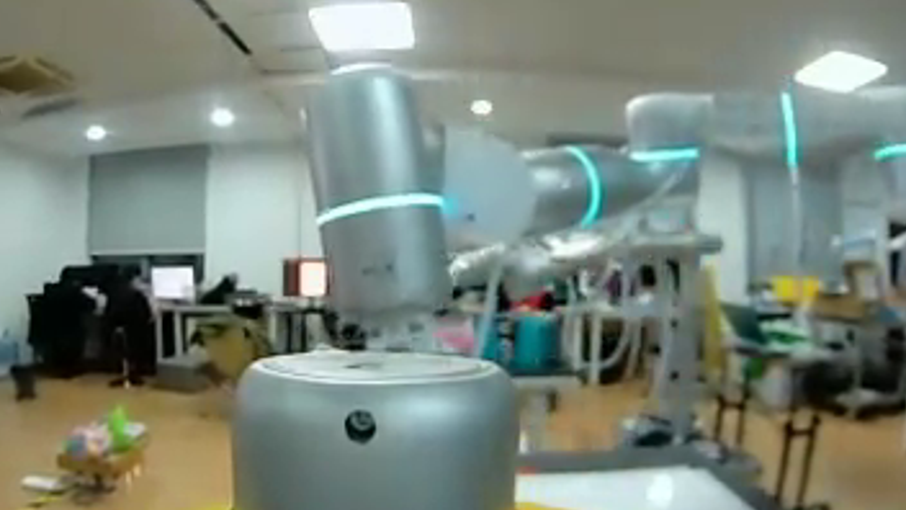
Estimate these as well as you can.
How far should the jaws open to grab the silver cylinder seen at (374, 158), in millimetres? 92
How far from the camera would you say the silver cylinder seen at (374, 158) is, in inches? 15.4
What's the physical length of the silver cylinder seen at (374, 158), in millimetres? 188
